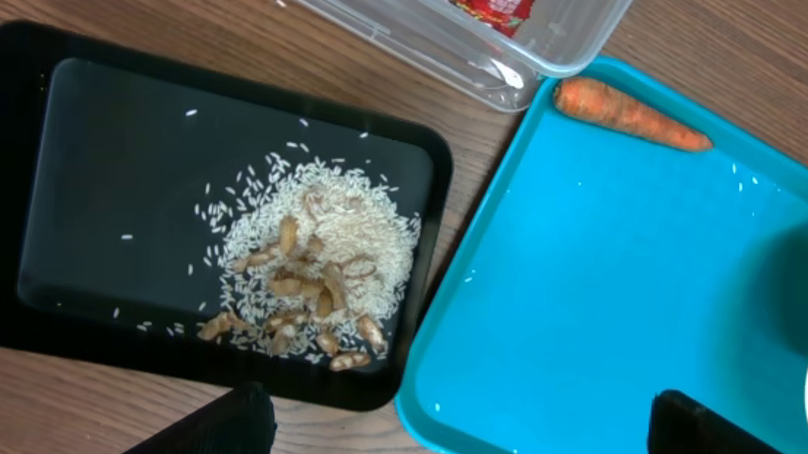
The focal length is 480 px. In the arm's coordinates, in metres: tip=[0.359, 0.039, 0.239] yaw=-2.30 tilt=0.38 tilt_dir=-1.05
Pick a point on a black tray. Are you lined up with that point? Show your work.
Black tray: at (86, 142)
Spot straight below the gripper: (417, 257)
Offset right in the image ~ -0.212 m
Offset up in the image ~ 0.074 m
Image right, in the arm's axes = (cos(yaw), sin(yaw)) = (cos(-2.30), sin(-2.30)) = (-0.666, -0.746)
Image up, in the arm's axes = (-sin(yaw), cos(yaw)) = (0.746, -0.666)
Move = offset right * image right + offset up * image up = -0.212 * (-0.666, -0.746) + 0.074 * (0.746, -0.666) = (0.196, 0.109) m
Goal = tip + move = (0.359, 0.039) + (0.196, 0.109) = (0.555, 0.148) m
Distance to move = sqrt(0.196**2 + 0.109**2) = 0.224 m
Lined up (within 0.02 m)? 0.224 >= 0.02, so no
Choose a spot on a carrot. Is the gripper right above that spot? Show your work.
Carrot: at (589, 101)
Spot straight below the gripper: (417, 257)
Offset right in the image ~ 0.110 m
Offset up in the image ~ 0.105 m
Image right, in the arm's axes = (cos(yaw), sin(yaw)) = (cos(-2.30), sin(-2.30)) = (-0.666, -0.746)
Image up, in the arm's axes = (-sin(yaw), cos(yaw)) = (0.746, -0.666)
Move = offset right * image right + offset up * image up = 0.110 * (-0.666, -0.746) + 0.105 * (0.746, -0.666) = (0.005, -0.152) m
Goal = tip + move = (0.359, 0.039) + (0.005, -0.152) = (0.364, -0.113) m
Distance to move = sqrt(0.005**2 + (-0.152)**2) = 0.152 m
Lined up (within 0.02 m)? 0.152 >= 0.02, so no
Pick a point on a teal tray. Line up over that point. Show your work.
Teal tray: at (661, 266)
Spot straight below the gripper: (417, 257)
Offset right in the image ~ 0.182 m
Offset up in the image ~ -0.007 m
Image right, in the arm's axes = (cos(yaw), sin(yaw)) = (cos(-2.30), sin(-2.30)) = (-0.666, -0.746)
Image up, in the arm's axes = (-sin(yaw), cos(yaw)) = (0.746, -0.666)
Move = offset right * image right + offset up * image up = 0.182 * (-0.666, -0.746) + (-0.007) * (0.746, -0.666) = (-0.126, -0.131) m
Goal = tip + move = (0.359, 0.039) + (-0.126, -0.131) = (0.233, -0.092) m
Distance to move = sqrt((-0.126)**2 + (-0.131)**2) = 0.182 m
Lined up before the move (within 0.02 m)? 0.182 >= 0.02, so no
